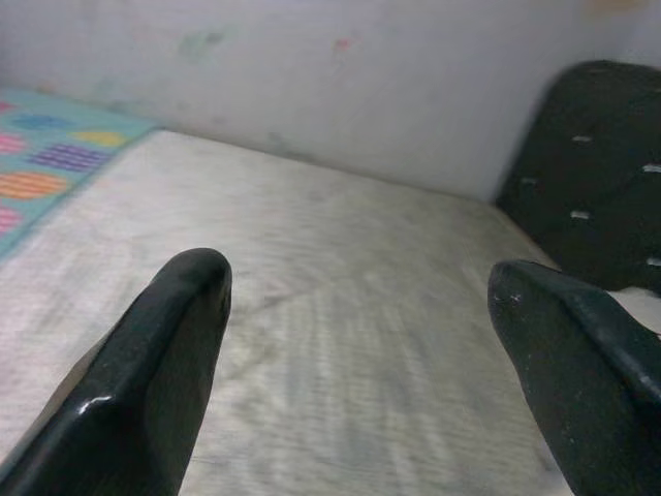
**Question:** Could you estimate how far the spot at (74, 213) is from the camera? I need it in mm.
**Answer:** Close to 791 millimetres.

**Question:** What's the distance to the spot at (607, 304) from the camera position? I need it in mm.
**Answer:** Somewhere near 73 millimetres.

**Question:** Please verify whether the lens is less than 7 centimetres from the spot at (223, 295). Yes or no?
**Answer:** no

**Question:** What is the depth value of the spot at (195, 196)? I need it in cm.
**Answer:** Depth: 97.2 centimetres.

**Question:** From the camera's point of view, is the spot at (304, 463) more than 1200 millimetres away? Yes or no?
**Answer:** no

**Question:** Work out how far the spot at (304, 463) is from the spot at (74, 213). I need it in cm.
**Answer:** My estimate is 63.7 centimetres.

